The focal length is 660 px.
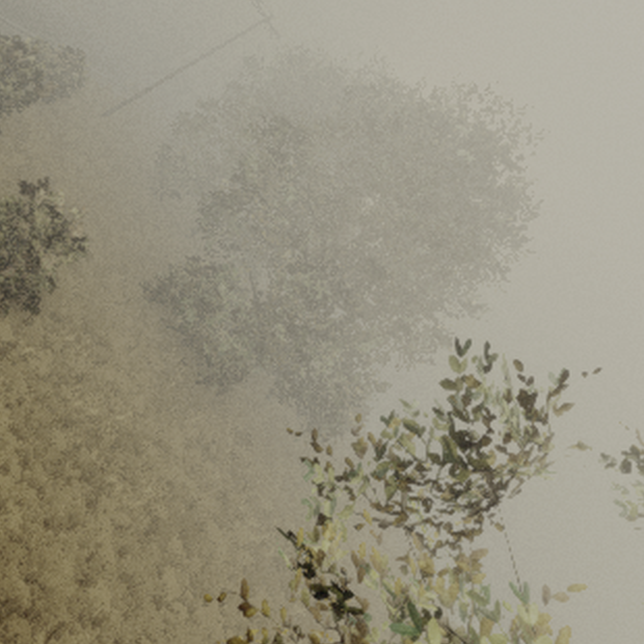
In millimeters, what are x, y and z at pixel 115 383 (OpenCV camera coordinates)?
(-5638, 1495, 18277)

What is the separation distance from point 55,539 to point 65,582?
3.98 feet

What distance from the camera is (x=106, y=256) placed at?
77.4ft

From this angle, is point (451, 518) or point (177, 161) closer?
point (177, 161)

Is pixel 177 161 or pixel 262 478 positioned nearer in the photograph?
pixel 262 478

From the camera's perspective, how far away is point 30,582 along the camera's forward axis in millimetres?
11617

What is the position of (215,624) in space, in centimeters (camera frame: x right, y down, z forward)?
(-242, 635, 1597)

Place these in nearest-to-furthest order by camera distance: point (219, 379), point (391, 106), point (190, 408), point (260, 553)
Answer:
point (260, 553)
point (190, 408)
point (219, 379)
point (391, 106)

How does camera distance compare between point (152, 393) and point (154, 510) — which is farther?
point (152, 393)

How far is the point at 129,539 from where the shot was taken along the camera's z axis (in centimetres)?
1466

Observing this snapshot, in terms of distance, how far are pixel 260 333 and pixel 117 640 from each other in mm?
12371

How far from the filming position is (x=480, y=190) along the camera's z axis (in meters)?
24.6

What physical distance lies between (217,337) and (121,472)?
334 inches

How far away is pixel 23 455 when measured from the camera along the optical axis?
13.5 meters

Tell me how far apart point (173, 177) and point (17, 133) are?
1316 centimetres

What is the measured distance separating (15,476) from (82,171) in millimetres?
17835

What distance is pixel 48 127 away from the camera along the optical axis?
27216 millimetres

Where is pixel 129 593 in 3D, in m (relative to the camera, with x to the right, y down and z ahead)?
(-3.89, 5.18, 14.29)

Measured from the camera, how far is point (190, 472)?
1963cm

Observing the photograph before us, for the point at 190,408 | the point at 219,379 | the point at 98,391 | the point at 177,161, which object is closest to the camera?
the point at 98,391

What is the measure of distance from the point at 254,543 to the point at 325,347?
767 centimetres

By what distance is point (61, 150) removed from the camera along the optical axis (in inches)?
1064

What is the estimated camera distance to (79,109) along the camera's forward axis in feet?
110
